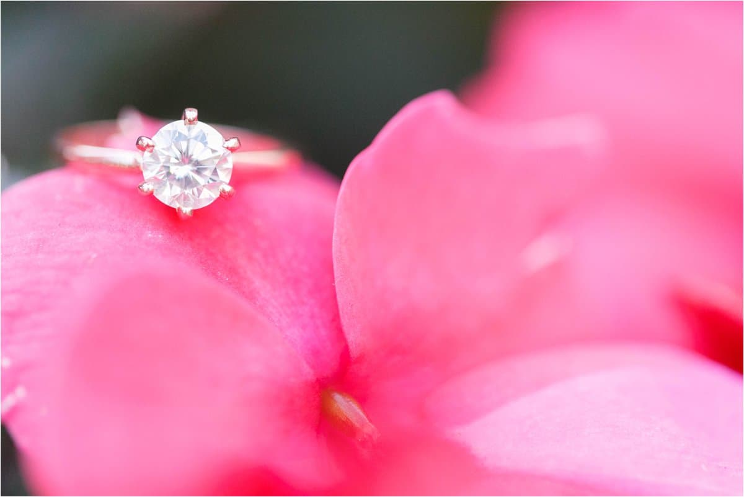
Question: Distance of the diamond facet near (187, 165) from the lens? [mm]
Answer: Its depth is about 90 mm.

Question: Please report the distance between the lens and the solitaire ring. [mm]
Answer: The solitaire ring sits about 91 mm away.

